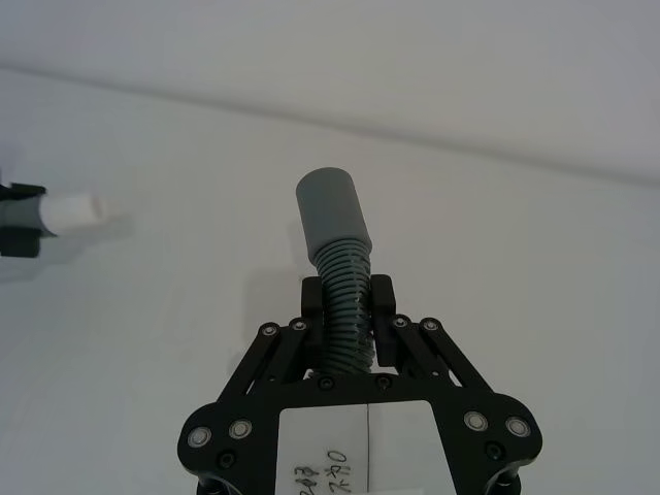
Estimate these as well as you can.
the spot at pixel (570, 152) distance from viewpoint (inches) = 13.0
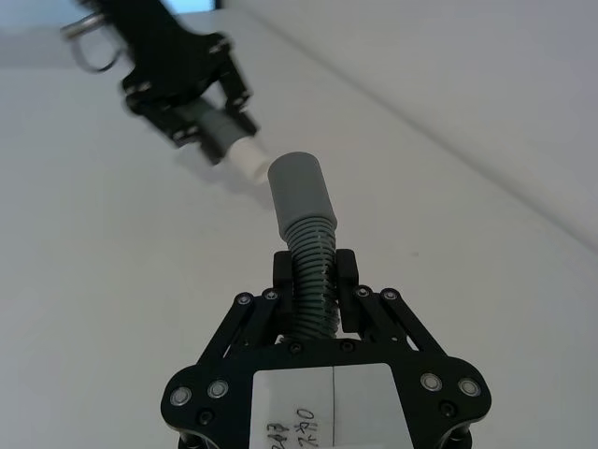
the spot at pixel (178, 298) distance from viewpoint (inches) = 11.7
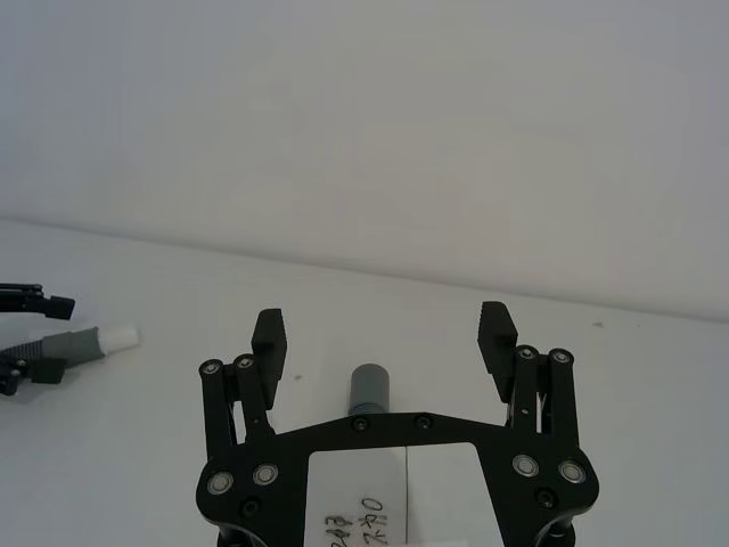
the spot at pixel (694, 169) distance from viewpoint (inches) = 14.6
